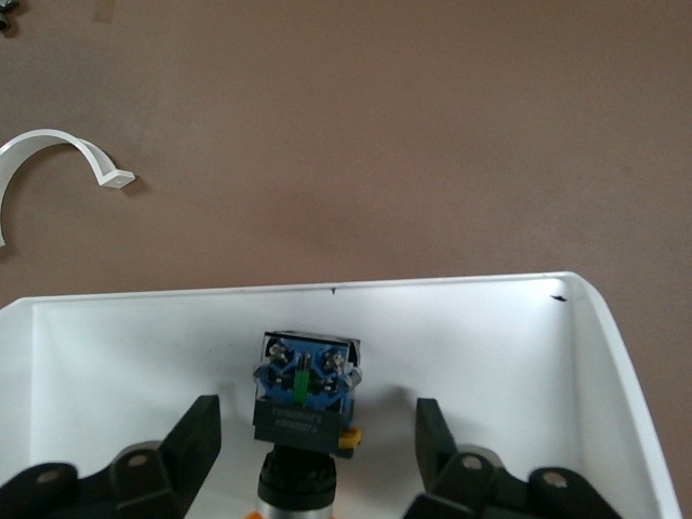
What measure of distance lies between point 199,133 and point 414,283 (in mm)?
337

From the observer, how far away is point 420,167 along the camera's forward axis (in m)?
0.387

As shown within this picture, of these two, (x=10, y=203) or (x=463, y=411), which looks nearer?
(x=463, y=411)

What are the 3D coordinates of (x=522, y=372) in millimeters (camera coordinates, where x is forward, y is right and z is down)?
(176, 73, 47)

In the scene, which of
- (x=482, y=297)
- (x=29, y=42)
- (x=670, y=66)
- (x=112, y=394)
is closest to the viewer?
(x=482, y=297)

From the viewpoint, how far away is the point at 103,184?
421 millimetres

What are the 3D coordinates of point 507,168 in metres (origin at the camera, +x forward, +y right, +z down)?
(0.374, 0.142, -0.083)

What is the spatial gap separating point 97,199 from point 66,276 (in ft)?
0.293

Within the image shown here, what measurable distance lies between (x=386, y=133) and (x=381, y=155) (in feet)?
0.069

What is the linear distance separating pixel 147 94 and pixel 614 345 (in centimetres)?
47.3

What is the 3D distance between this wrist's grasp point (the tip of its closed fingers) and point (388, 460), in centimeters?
4.8

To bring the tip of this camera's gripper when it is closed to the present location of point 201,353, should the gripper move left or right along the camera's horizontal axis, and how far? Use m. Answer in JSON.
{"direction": "left", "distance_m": 0.060}

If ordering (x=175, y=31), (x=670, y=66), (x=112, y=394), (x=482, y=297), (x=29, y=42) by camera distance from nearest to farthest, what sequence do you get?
1. (x=482, y=297)
2. (x=112, y=394)
3. (x=670, y=66)
4. (x=175, y=31)
5. (x=29, y=42)

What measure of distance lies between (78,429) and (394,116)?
0.340 m

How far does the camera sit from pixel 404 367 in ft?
0.607

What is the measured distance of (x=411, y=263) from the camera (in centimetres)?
38.4

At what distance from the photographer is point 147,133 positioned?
1.437 feet

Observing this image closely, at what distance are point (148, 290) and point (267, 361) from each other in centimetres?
31.9

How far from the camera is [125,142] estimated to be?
44.2cm

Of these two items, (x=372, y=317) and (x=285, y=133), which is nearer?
(x=372, y=317)

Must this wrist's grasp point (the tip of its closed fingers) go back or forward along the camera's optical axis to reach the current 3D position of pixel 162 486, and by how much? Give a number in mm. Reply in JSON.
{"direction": "back", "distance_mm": 63}

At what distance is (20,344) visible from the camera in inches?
8.12

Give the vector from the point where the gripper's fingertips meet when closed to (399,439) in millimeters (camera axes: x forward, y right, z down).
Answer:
(23, 34, 20)

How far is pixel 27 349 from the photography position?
0.210 metres

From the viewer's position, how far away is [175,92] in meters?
0.435

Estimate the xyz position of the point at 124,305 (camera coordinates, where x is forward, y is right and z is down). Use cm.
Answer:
(20.6, -11.1, 2.2)

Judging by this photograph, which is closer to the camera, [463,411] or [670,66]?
[463,411]
